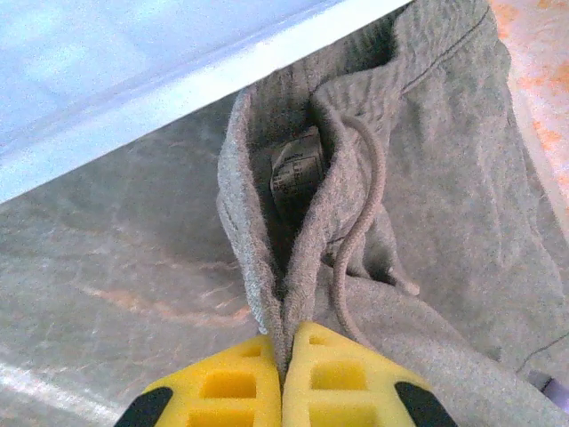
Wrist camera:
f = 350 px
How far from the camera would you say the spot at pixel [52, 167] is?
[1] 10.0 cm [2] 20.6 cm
1
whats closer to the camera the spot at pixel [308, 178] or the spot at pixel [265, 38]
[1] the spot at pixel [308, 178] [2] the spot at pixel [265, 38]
2
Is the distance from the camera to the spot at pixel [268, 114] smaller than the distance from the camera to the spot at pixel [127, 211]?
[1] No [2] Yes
2
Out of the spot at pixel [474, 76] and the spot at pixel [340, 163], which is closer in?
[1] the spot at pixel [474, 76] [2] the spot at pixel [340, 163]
2
